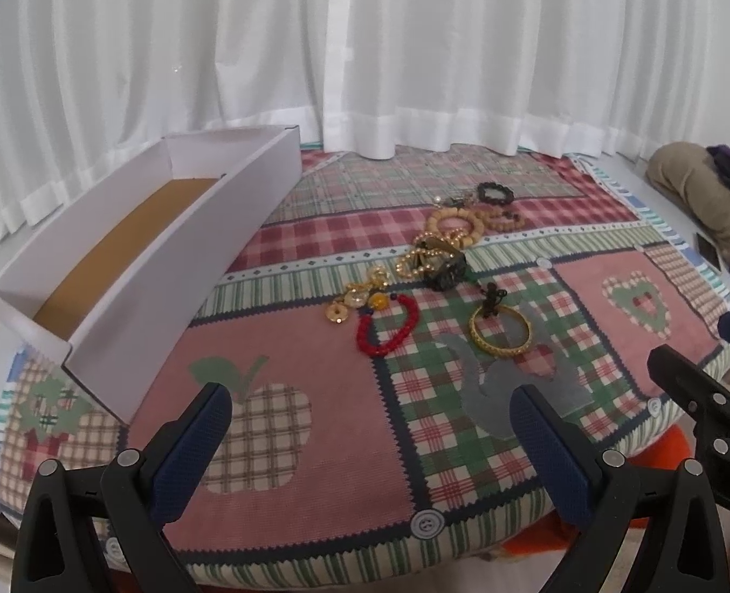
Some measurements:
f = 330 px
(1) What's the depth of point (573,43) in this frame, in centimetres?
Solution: 49.0 cm.
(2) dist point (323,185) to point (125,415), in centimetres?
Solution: 44.7 cm.
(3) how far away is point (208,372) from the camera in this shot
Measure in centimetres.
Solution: 27.9 cm.
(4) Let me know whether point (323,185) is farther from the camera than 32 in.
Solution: No.
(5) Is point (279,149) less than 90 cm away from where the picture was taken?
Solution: Yes.
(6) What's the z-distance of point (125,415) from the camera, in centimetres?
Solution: 22.7 cm.
